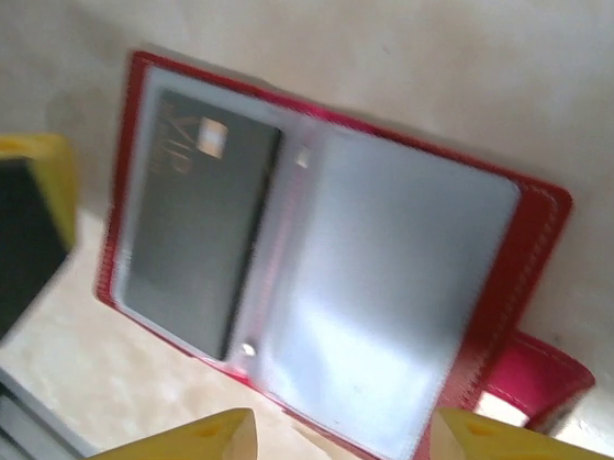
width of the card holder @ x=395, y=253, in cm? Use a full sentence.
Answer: The width across the card holder @ x=395, y=253 works out to 10.5 cm.
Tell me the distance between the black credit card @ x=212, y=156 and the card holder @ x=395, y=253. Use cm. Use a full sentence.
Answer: distance from the black credit card @ x=212, y=156 to the card holder @ x=395, y=253 is roughly 7.0 cm
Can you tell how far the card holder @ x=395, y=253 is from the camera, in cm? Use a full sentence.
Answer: The range from the camera to the card holder @ x=395, y=253 is 13.1 cm.
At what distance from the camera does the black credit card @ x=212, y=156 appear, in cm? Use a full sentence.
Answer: The black credit card @ x=212, y=156 has a depth from the camera of 14.6 cm.
